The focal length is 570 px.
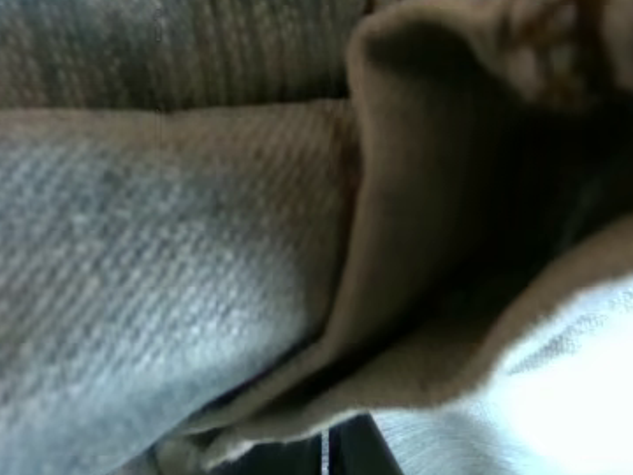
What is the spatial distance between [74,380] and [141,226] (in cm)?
2.1

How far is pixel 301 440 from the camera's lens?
7.4cm

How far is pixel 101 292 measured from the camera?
0.241 feet

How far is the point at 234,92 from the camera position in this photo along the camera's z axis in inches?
3.62

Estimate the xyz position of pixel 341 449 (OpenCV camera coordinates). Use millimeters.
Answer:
(3, 26, 72)

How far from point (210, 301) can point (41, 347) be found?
0.022 meters

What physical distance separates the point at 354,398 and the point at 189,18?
63 millimetres

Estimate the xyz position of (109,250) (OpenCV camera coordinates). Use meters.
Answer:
(-0.026, 0.002, 0.074)

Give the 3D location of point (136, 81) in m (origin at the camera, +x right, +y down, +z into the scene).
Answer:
(-0.027, -0.023, 0.085)

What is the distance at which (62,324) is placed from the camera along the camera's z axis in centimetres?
7.2

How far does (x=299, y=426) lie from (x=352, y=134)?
43 mm

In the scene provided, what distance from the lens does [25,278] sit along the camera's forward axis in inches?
2.80

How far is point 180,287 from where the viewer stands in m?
0.078

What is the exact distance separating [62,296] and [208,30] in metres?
0.045

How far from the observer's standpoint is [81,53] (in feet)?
0.265

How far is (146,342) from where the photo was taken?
76 millimetres

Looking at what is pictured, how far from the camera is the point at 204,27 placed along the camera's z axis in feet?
0.287
